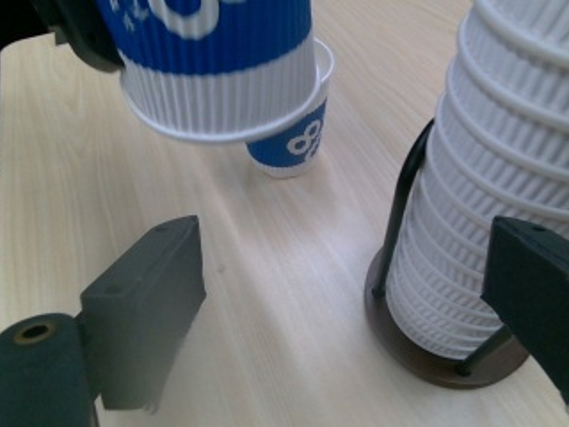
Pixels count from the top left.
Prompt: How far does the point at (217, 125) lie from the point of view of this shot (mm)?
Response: approximately 132 mm

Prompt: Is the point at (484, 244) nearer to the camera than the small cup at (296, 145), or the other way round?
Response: the point at (484, 244)

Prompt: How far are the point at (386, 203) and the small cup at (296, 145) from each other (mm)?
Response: approximately 84 mm

